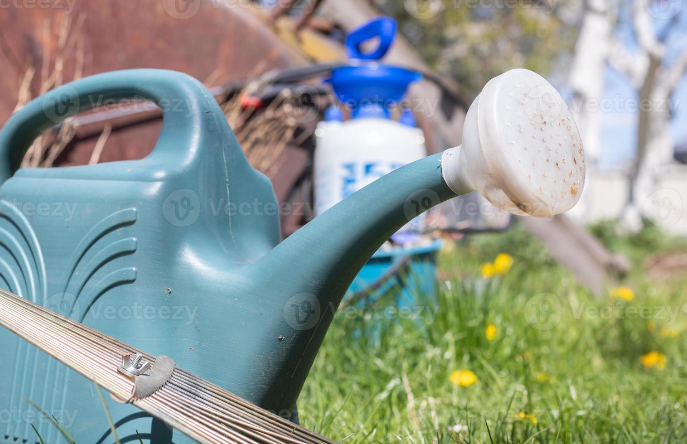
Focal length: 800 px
is the white sprayer tank located at x=360, y=155 behind the watering can spout located at x=485, y=163 depth-wise
A) Yes
B) No

A) Yes

How far into the scene is the blue pump handle located at x=369, y=34, counting from the camera?
A) 3.66 m
B) 2.26 m
C) 1.40 m
D) 5.92 m

C) 1.40 m

What's the distance to the blue plastic object located at x=371, y=74 from the camera position?
A) 5.78 m
B) 1.30 m
C) 3.51 m
D) 2.13 m

B) 1.30 m

Estimate the depth separation of the surface at x=137, y=30 relative to the surface at x=336, y=350.
A) 0.15 m
B) 0.24 m

B) 0.24 m

Estimate how far from the lens the surface at x=36, y=287 is.
A) 1.53 m
B) 0.83 m

B) 0.83 m

